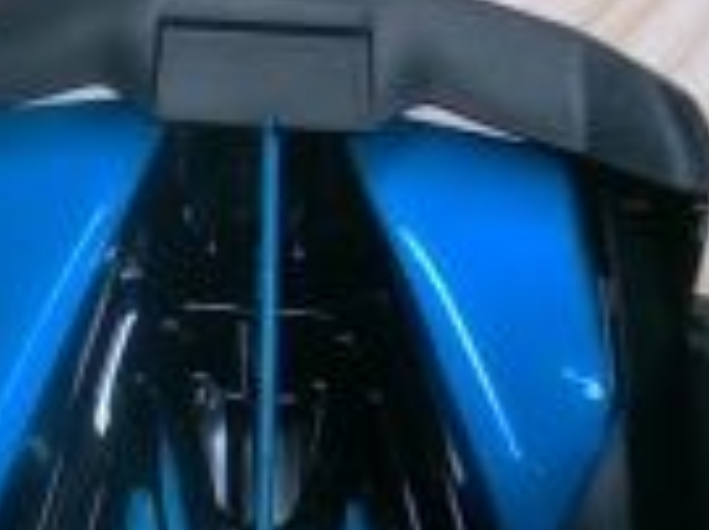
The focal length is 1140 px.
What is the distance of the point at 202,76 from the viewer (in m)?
0.09

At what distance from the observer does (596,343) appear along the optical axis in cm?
8.7

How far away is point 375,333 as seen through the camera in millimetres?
85

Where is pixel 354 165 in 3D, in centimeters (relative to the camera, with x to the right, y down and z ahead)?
(0.0, -0.7, 8.7)

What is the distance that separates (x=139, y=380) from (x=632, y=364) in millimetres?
35

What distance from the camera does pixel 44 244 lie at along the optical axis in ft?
0.27

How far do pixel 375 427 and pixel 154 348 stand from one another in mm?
17

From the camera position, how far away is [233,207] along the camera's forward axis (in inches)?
3.32

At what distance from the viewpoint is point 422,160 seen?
0.09m

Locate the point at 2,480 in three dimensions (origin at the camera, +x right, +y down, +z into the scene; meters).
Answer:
(-0.024, 0.015, 0.076)

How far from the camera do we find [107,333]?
81 millimetres

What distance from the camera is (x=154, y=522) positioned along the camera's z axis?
7.9 centimetres

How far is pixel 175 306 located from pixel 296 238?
1.0 cm

